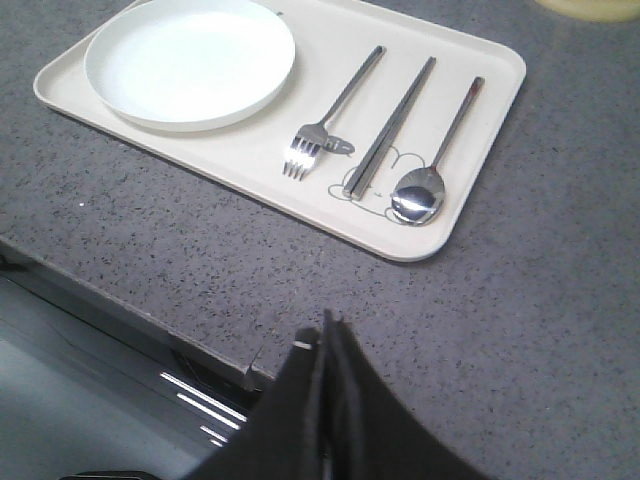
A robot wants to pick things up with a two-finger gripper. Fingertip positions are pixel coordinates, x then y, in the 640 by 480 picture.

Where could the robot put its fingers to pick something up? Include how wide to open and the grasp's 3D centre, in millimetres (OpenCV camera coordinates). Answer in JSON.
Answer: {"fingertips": [[320, 105], [349, 117]], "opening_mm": 29, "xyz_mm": [16, -101, 426]}

